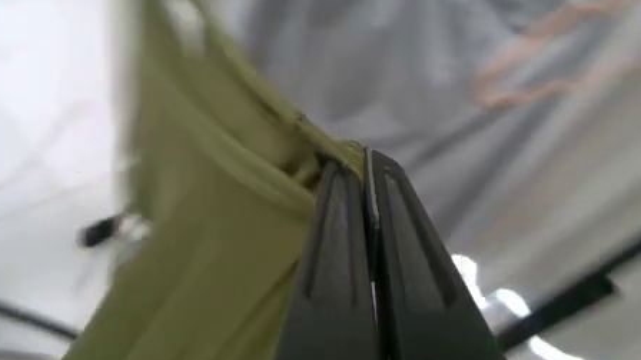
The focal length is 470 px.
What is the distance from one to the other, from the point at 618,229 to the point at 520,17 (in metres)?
0.75

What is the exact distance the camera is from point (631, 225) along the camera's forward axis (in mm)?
1009

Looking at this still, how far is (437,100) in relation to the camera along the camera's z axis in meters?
0.58

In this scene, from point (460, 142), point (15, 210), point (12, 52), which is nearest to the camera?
point (460, 142)

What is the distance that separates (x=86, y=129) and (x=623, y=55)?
1.29 m

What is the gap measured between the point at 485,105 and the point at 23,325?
93.7 centimetres

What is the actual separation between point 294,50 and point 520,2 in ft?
0.82

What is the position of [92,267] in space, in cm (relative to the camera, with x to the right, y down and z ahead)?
(-51.4, 19.8, 103.7)

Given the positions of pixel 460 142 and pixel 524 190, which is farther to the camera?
pixel 524 190

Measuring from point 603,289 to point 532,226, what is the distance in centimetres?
72.3

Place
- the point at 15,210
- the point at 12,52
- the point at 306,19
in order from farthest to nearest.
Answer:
1. the point at 12,52
2. the point at 15,210
3. the point at 306,19

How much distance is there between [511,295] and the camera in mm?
1276

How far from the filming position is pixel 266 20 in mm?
481

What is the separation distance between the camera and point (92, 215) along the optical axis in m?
1.11

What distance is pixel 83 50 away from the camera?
1430 millimetres

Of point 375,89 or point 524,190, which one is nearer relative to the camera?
point 375,89

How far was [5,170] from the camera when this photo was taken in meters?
1.12

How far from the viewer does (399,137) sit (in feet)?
2.05

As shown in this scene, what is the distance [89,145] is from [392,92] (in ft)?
3.15

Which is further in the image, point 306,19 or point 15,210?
point 15,210

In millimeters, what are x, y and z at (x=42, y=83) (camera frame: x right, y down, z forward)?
(-791, -275, 1303)

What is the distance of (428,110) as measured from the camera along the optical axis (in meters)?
0.59

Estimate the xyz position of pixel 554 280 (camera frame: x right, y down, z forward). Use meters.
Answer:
(0.610, 0.263, 1.197)
